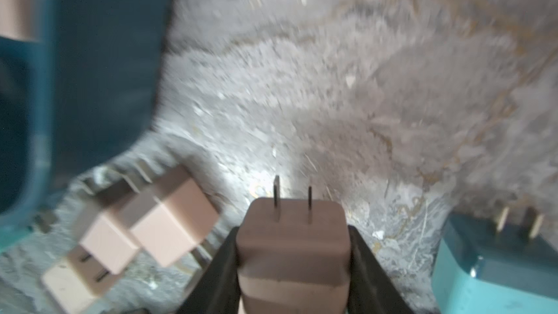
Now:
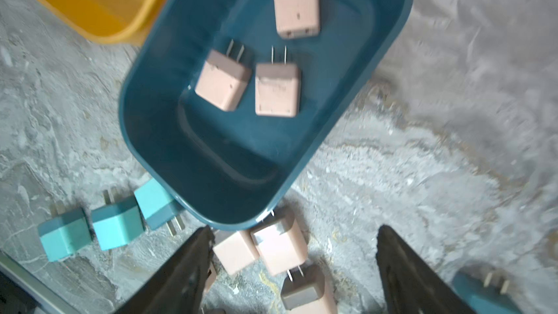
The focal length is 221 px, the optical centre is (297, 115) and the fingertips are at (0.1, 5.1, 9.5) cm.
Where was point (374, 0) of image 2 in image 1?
out of view
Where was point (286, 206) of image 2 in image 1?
[180, 164]
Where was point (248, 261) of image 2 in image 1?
[130, 252]
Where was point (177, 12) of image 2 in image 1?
out of view
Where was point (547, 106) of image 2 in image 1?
out of view
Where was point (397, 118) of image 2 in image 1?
out of view
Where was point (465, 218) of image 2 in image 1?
[456, 121]
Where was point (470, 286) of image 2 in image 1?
[473, 236]
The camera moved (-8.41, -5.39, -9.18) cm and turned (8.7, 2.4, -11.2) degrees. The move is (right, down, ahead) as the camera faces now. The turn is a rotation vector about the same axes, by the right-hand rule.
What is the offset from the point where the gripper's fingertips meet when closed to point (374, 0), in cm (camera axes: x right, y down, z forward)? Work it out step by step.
Match in image 1: out of view, so can't triangulate
Depth by eye: about 21.4 cm
Right of the camera: about 7.4 cm
Down from the camera: about -10.4 cm
Offset = (right, down, depth) - fingertips = (7.4, -10.4, 21.4) - (0.1, 5.1, 9.5) = (7.3, -15.5, 11.9) cm
Between the fingers? no
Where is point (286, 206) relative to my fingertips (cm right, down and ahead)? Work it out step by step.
Match in image 1: (180, 164)
Lens distortion: small
Without the rotation = (180, 164) rotated by (-8.7, -2.4, 11.2) degrees = (152, 175)
Parallax in x = 152 - 286 = -134 px
Pixels from centre = 152 - 297 = -145 px
Depth = (focal length * move right - pixels from centre * move ahead) / parallax = (221 * (-8.41) - (-145) * (-9.18)) / (-134) = (-1858.61 - 1331.1) / (-134) = -3189.71 / (-134) = 23.8 cm
Right of the camera: about -1.2 cm
Down from the camera: about 9.2 cm
Offset = (right, down, depth) - fingertips = (-1.2, 9.2, 23.8) - (0.1, 5.1, 9.5) = (-1.3, 4.1, 14.3) cm
Between the fingers? no
